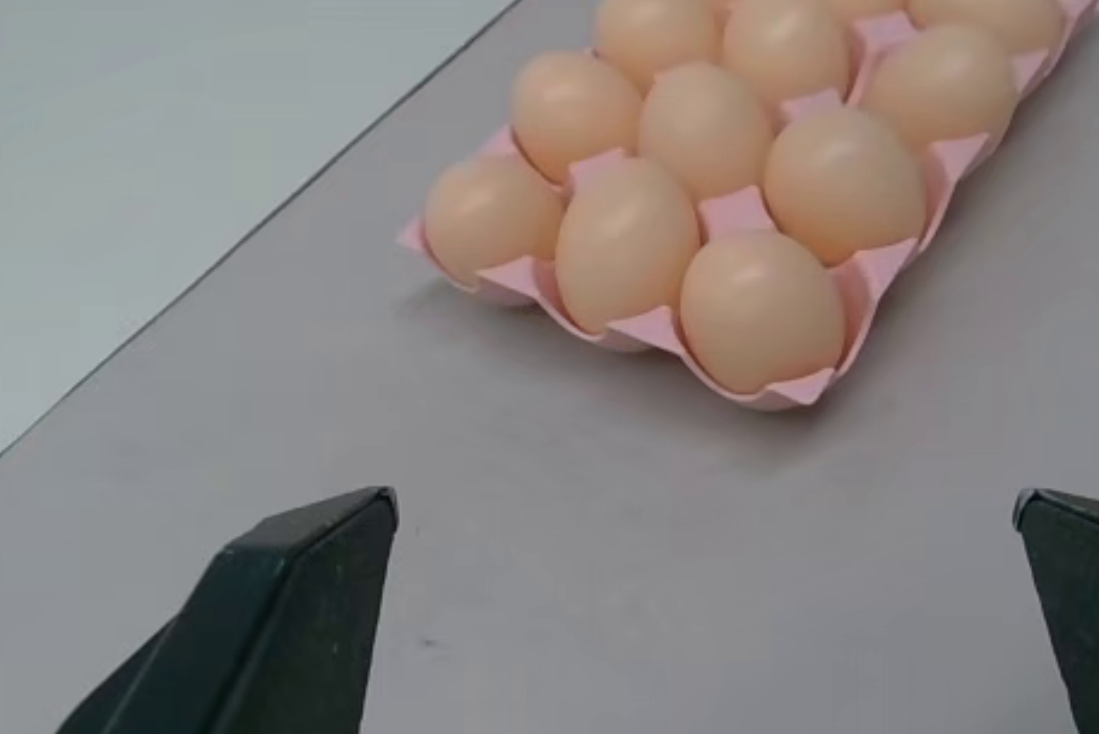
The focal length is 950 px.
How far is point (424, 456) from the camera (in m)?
0.25
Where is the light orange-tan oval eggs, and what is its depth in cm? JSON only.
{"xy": [761, 306], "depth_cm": 22.0}
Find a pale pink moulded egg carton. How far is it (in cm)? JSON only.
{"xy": [869, 270], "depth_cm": 22.9}
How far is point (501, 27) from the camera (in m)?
0.39
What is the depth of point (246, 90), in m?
0.39
